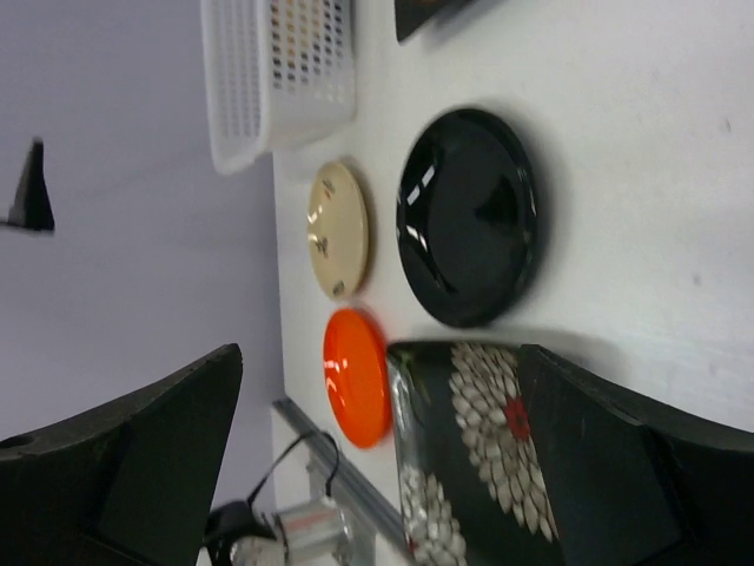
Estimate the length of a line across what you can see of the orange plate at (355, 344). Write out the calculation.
Actual size ≈ 14.6 cm
Opposite edges: (350, 309), (362, 447)
Size in the image = √((362 − 350)² + (447 − 309)²) = 139 px
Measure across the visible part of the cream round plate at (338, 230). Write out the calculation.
Actual size ≈ 14.6 cm
Opposite edges: (338, 163), (338, 297)
Size in the image = 297 − 163 = 134 px
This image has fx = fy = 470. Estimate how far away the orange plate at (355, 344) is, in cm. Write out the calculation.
Depth = focal length × actual size ÷ size in the image = 470 × 14.6 ÷ 139 = 49.4 cm
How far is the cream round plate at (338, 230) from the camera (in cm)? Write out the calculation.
Depth = focal length × actual size ÷ size in the image = 470 × 14.6 ÷ 134 = 51.2 cm
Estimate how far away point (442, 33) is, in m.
0.34
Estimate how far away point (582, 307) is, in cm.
25.4
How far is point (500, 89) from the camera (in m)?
0.29
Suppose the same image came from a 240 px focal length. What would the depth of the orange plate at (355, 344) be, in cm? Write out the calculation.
Depth = focal length × actual size ÷ size in the image = 240 × 14.6 ÷ 139 = 25.2 cm
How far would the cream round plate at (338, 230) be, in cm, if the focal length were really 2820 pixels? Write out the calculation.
Depth = focal length × actual size ÷ size in the image = 2820 × 14.6 ÷ 134 = 307.3 cm
